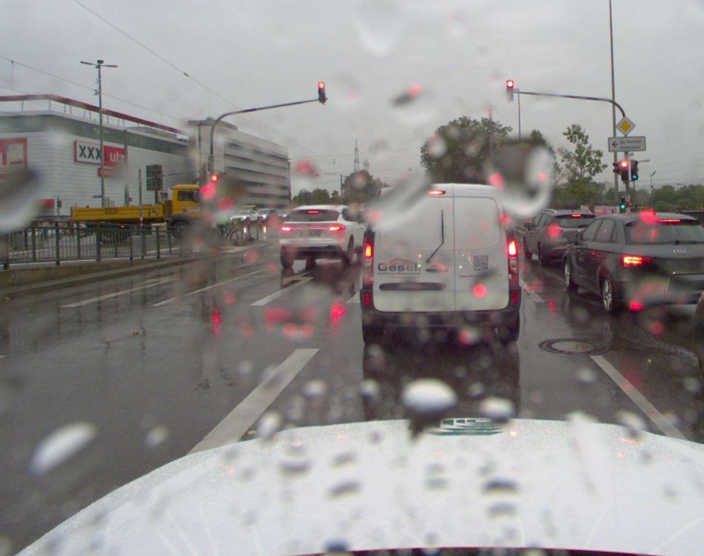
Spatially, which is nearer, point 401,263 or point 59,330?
point 401,263

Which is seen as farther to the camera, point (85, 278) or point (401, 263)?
point (85, 278)

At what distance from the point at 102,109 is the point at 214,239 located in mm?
34454

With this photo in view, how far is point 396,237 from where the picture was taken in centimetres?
590

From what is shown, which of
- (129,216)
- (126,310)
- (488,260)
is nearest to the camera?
(488,260)

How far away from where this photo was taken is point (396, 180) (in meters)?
5.86

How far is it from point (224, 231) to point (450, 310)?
2031cm

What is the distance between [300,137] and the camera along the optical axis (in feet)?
47.2

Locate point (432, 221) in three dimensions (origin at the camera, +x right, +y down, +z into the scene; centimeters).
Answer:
(87, -58, 581)

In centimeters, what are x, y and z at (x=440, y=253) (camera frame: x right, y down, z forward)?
(97, -25, 583)

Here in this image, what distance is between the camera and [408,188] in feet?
19.3

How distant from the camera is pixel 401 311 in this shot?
590 cm

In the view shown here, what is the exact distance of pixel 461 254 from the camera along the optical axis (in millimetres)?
5758

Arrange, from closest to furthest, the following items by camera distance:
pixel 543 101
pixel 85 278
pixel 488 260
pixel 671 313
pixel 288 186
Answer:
1. pixel 488 260
2. pixel 671 313
3. pixel 85 278
4. pixel 288 186
5. pixel 543 101

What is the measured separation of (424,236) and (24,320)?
9.72m

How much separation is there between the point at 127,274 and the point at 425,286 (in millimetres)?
10890

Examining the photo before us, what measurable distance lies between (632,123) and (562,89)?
3.19 meters

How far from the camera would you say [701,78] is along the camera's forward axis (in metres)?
19.0

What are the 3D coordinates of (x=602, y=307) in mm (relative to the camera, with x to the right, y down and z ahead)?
(3369, 414, 7150)

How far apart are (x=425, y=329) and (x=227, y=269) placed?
20.3 metres

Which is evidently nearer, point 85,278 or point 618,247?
point 618,247

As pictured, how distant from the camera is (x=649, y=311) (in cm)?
686

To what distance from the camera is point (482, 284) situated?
5.78 metres
